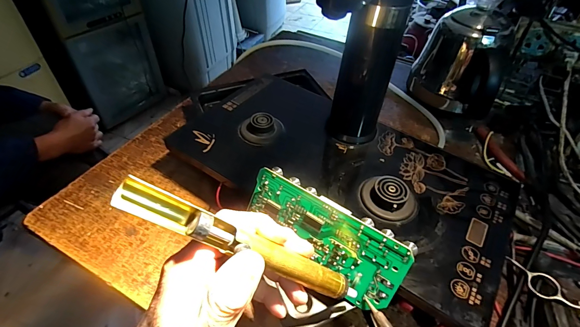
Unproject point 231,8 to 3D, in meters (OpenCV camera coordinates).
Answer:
(-0.361, -0.949, 1.939)

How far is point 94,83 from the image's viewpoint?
144.9cm

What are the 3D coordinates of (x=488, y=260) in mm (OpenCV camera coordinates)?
(183, 89, 292)

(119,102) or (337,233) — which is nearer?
(337,233)

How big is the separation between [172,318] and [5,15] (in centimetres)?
133.6

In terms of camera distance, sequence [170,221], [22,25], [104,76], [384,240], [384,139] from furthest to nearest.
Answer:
[104,76] > [22,25] > [384,139] > [384,240] > [170,221]

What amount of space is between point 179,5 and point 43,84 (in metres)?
0.674

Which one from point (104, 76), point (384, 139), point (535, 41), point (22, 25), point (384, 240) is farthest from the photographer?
point (104, 76)

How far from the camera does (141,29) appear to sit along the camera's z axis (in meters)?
1.508

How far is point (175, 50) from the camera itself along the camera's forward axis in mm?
1609

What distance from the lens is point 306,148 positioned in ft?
1.255

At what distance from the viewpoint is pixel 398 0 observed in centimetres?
28.6

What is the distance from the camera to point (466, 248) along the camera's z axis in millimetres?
300

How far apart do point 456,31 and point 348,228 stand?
0.379m

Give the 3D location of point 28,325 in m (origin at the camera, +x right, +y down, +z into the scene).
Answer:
(-0.820, 0.505, 0.993)

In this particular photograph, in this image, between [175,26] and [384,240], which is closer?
[384,240]

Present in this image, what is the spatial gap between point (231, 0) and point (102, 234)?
190.5 centimetres

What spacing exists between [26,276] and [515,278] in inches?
52.72

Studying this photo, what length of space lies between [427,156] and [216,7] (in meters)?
1.739

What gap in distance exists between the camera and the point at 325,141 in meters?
0.392

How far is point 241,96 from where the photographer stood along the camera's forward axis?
442mm

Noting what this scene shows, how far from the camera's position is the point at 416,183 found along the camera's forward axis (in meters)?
0.353

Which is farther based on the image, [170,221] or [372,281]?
[372,281]
